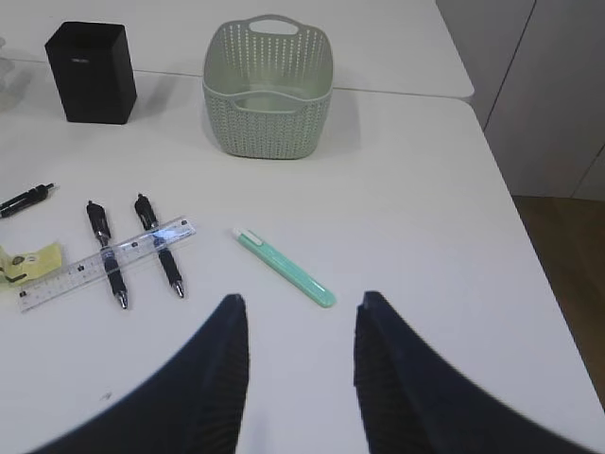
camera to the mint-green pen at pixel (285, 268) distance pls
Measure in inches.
Roughly 17.4 in from the viewpoint.
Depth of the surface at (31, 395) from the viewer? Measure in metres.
Roughly 0.350 m.
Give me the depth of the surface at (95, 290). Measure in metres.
Close to 0.421 m.
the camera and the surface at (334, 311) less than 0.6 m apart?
Yes
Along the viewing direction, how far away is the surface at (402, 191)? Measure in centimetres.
I'd say 55.2 cm.
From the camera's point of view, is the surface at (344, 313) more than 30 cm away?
Yes
